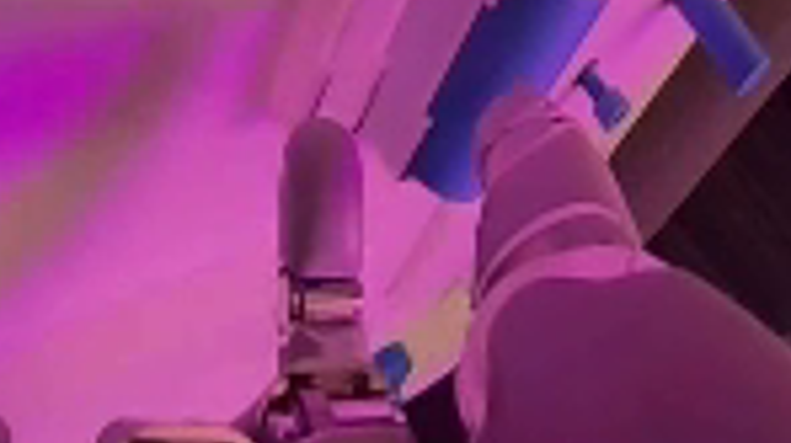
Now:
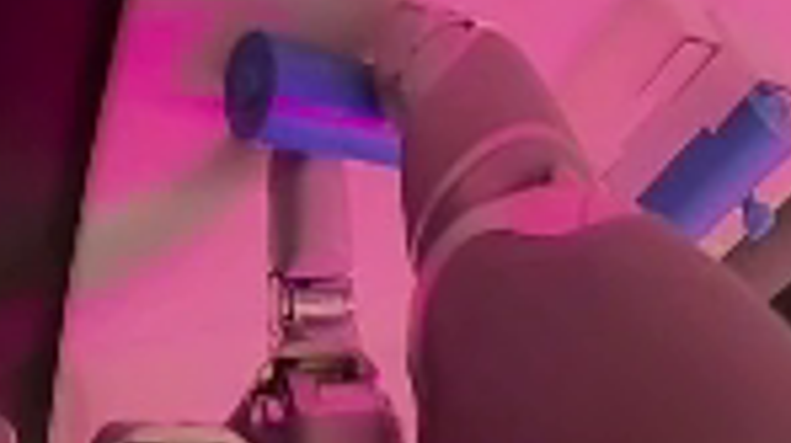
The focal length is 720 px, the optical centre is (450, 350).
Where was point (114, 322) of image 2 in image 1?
out of view
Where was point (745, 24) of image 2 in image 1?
out of view
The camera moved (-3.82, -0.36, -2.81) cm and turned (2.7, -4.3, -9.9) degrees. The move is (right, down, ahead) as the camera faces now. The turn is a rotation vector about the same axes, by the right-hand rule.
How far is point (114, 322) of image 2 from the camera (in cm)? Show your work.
Same point in image 1: out of view, so can't triangulate
Depth by eye ≈ 14.6 cm
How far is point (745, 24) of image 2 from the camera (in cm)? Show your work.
Same point in image 1: out of view, so can't triangulate
Depth by eye ≈ 18.3 cm
